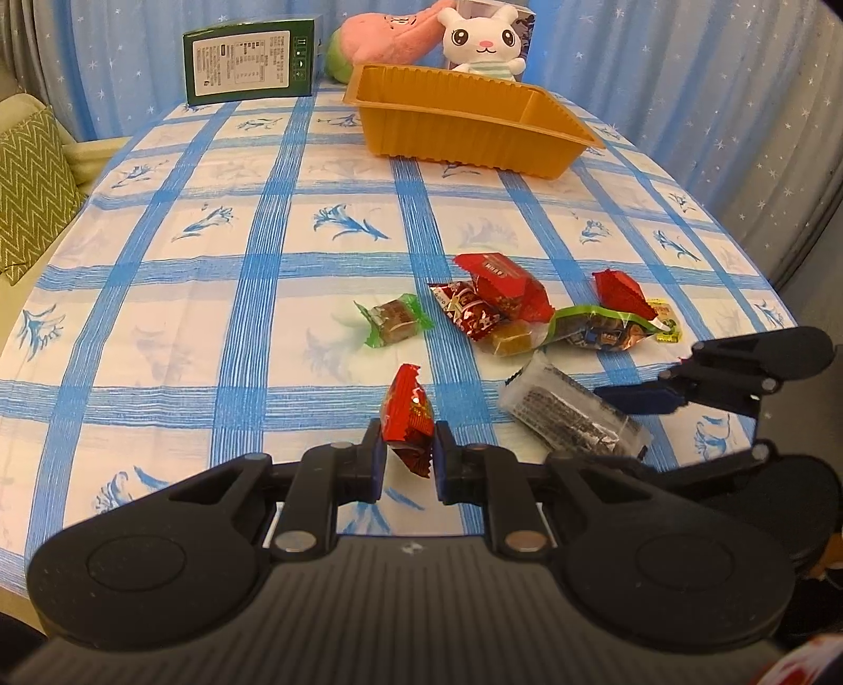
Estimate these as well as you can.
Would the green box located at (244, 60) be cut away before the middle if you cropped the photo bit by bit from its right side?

No

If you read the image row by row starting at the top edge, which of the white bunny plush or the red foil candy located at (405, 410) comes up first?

The white bunny plush

